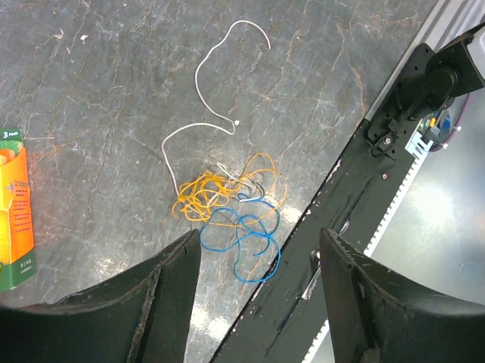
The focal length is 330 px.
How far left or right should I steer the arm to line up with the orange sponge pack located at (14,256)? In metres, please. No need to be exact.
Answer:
0.23 metres left.
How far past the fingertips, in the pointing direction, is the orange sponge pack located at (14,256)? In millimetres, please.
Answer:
69 millimetres.
